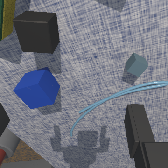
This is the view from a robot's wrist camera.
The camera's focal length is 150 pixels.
What depth does the camera see the cube near (37, 31) at? ~0.166 m
which one closer to camera, the point at (115, 118) or the point at (149, 14)? The point at (149, 14)
What's nearer the camera in this picture, the point at (35, 161) or the point at (101, 136)? The point at (101, 136)
Check if the point at (94, 71) is closer to camera than the point at (114, 16). No
depth of the point at (36, 112) ~0.320 m
